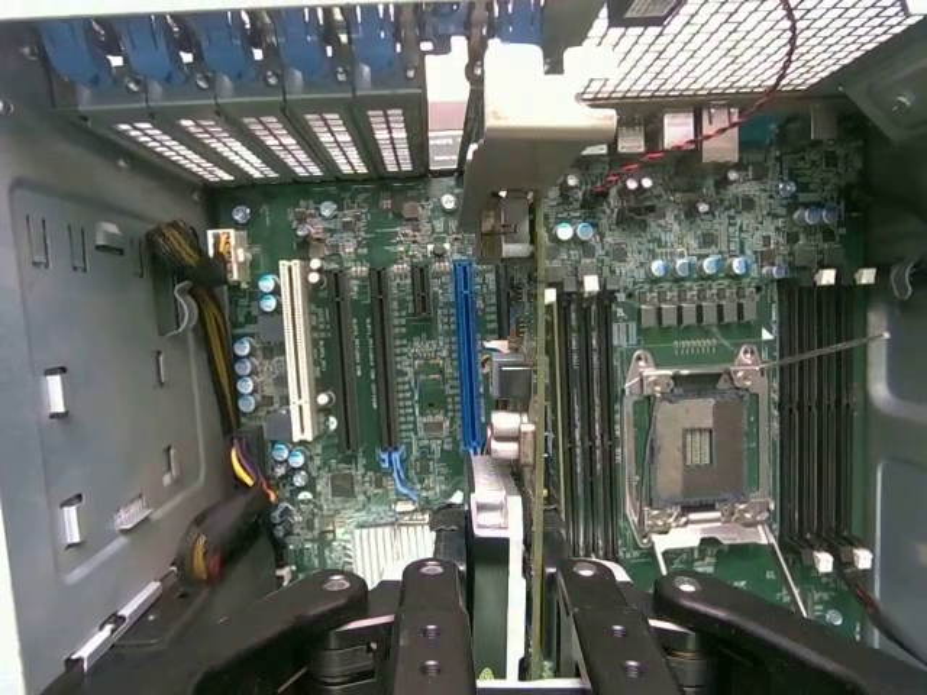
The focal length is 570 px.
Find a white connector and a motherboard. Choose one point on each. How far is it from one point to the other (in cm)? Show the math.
White connector: at (294, 288), depth ≈ 26.6 cm
Motherboard: at (697, 275), depth ≈ 28.7 cm
Difference in the image plane ≈ 19.7 cm
Depth difference = 28.7 − 26.6 = 2.1 cm
Straight-line distance = √(difference in the image plane² + depth difference²) = √(19.7² + 2.1²) = 19.8 cm
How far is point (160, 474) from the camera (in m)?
0.22
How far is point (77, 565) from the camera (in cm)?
16.7
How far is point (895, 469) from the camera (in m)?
0.28
